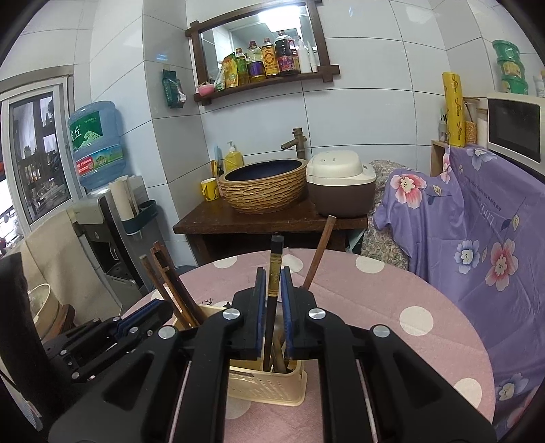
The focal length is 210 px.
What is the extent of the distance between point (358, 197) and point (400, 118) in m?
0.648

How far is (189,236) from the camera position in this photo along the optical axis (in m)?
0.964

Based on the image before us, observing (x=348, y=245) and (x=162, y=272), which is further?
(x=348, y=245)

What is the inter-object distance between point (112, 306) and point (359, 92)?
1.790 meters

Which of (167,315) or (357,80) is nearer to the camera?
(167,315)

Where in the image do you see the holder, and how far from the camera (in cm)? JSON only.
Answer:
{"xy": [269, 385], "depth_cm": 16.1}

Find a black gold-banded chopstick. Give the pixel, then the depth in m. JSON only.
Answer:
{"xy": [274, 273], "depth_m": 0.116}

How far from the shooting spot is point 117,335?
111mm

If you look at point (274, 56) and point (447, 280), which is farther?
point (274, 56)

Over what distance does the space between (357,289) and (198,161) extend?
1.012 meters

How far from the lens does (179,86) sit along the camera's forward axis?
784 millimetres

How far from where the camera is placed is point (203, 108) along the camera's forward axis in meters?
1.045

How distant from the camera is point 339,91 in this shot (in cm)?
86.7

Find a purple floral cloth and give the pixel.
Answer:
(477, 218)

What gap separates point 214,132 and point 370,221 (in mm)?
945

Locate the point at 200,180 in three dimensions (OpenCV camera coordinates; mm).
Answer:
(-396, -221, 1095)

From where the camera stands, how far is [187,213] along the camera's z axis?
0.978 m

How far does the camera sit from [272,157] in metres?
1.106

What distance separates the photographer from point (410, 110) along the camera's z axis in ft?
2.644

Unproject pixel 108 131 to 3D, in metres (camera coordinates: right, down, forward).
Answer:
(-0.721, -0.389, 0.649)
